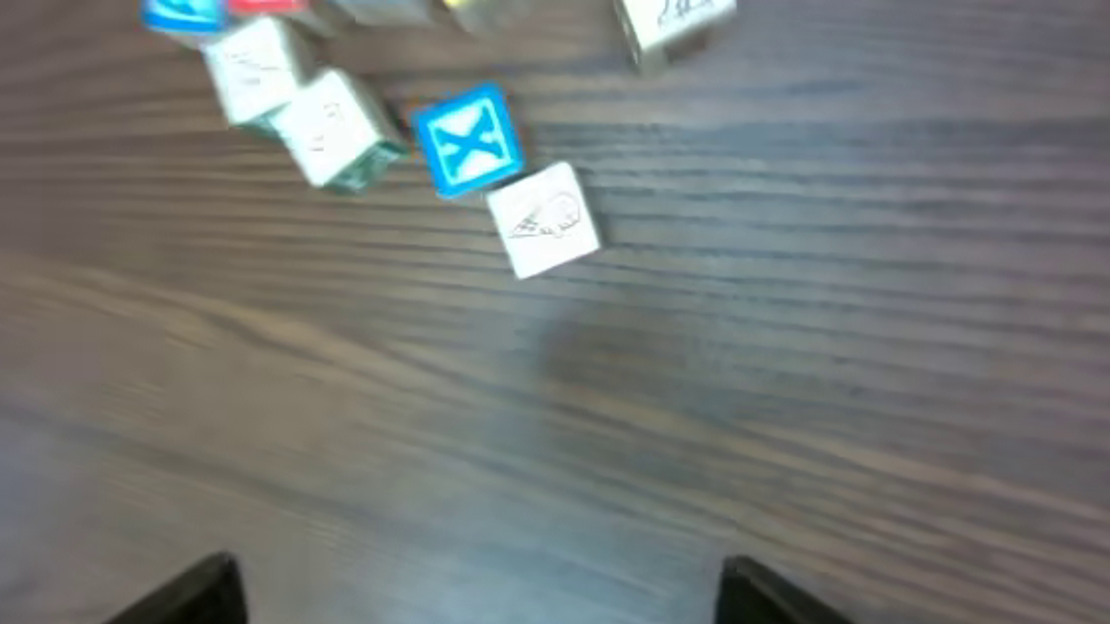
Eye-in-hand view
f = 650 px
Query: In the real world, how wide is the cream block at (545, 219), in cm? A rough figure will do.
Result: It measures about 3 cm.
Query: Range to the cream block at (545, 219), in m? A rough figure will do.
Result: Estimated at 0.21 m.
